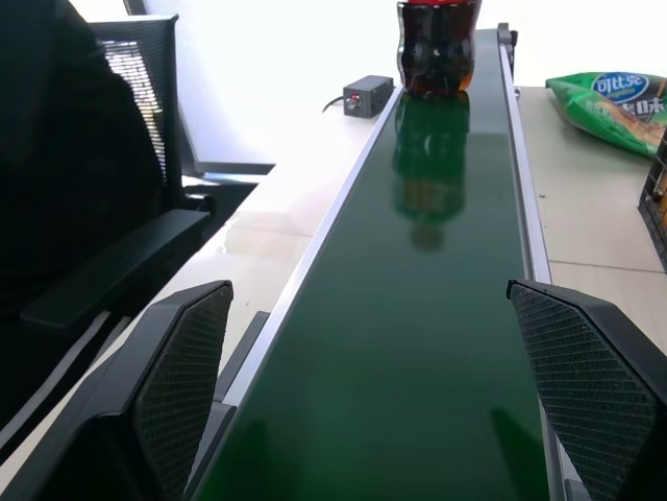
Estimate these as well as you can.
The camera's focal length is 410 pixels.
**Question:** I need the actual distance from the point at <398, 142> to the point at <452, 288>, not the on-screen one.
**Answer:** approx. 13.9 cm

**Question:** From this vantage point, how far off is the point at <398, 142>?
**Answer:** approx. 26.0 cm

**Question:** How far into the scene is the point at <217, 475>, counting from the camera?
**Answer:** approx. 10.0 cm

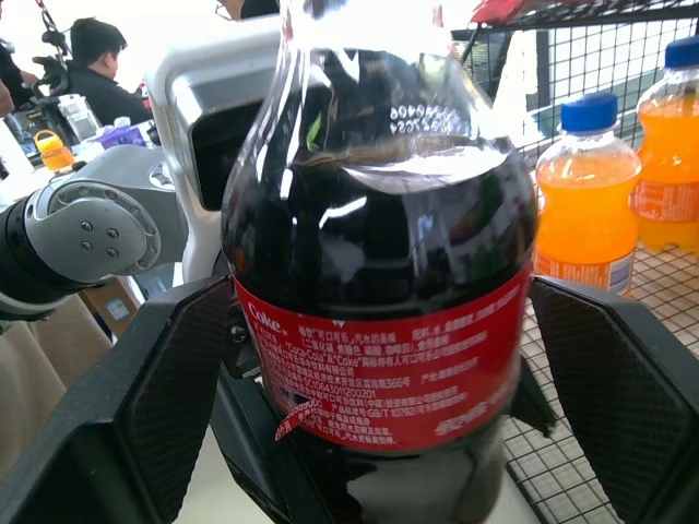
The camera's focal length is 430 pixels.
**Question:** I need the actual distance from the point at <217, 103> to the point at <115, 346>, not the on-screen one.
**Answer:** approx. 5.8 cm

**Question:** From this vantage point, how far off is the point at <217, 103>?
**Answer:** approx. 9.7 cm

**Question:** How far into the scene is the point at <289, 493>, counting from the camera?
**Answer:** approx. 8.8 cm

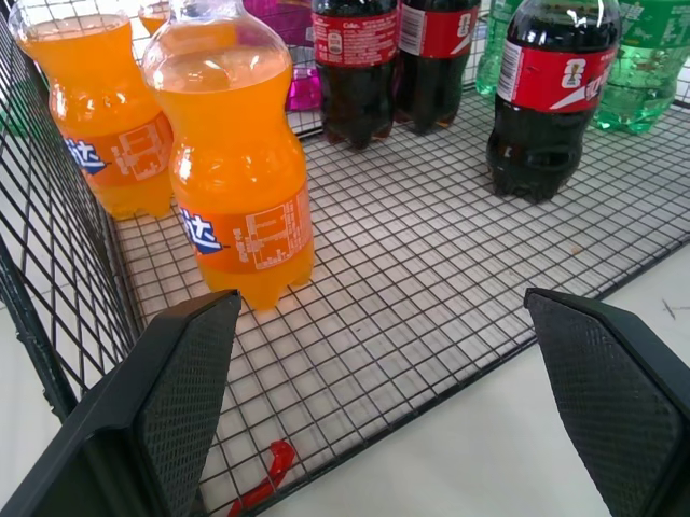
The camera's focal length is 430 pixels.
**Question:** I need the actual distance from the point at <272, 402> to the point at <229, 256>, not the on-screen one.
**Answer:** approx. 6.8 cm

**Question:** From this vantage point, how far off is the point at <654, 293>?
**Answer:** approx. 22.8 cm

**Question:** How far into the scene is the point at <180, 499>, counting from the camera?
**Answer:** approx. 6.9 cm

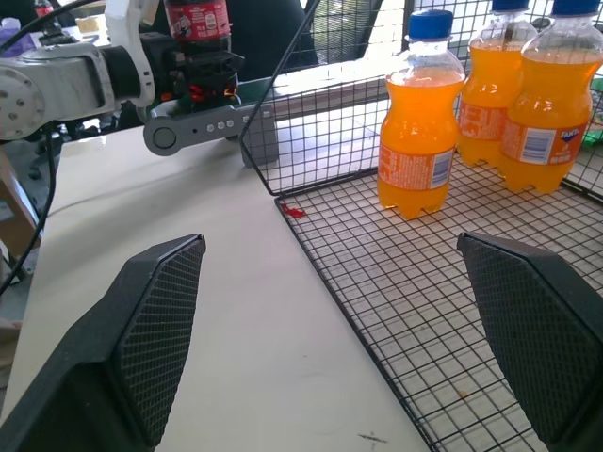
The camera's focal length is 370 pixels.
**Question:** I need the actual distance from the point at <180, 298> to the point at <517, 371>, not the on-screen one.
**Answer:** approx. 7.2 cm

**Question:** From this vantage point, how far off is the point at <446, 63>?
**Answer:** approx. 26.6 cm

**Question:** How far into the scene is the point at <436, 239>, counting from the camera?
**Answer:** approx. 30.9 cm

